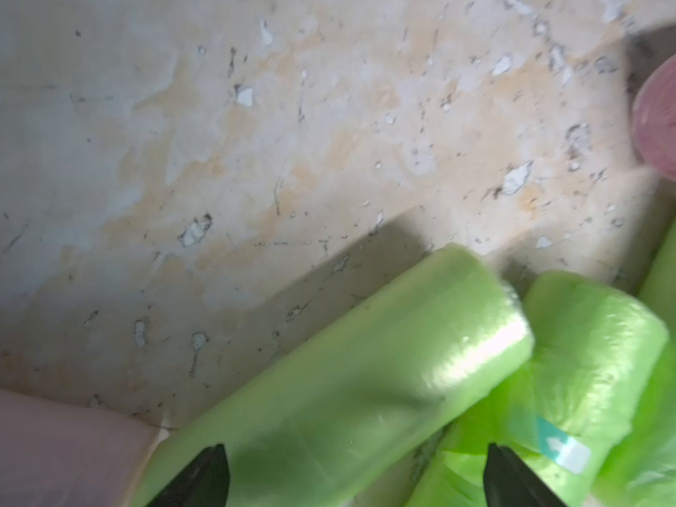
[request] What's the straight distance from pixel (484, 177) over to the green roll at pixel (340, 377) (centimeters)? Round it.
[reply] roughly 10cm
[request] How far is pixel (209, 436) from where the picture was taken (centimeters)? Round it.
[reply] Pixel (209, 436) sits about 11cm away.
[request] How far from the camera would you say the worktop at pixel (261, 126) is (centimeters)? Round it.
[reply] It's 14cm away.
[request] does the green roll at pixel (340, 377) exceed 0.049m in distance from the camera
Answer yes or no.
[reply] Yes.
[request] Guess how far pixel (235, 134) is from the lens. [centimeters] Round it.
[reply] Close to 14cm.
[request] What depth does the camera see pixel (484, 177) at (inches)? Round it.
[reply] Somewhere near 6in.
